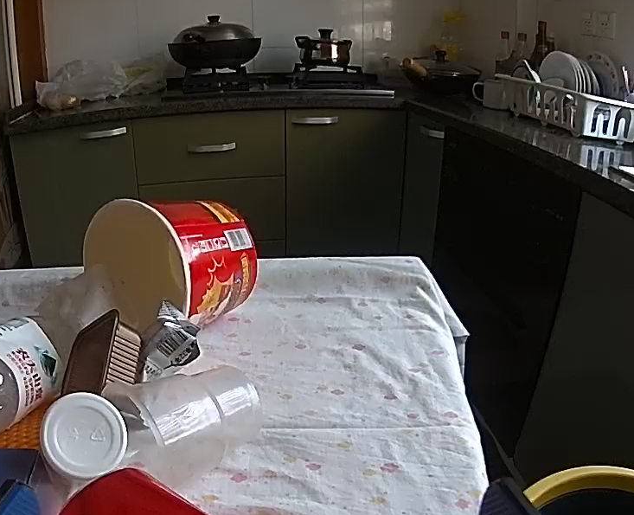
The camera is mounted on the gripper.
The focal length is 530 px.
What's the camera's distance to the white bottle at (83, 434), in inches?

about 9.6 inches

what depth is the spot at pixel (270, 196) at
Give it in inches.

about 66.2 inches

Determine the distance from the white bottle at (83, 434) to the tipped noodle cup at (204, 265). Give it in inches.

about 7.3 inches

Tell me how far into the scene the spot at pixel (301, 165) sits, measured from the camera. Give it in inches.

about 65.6 inches

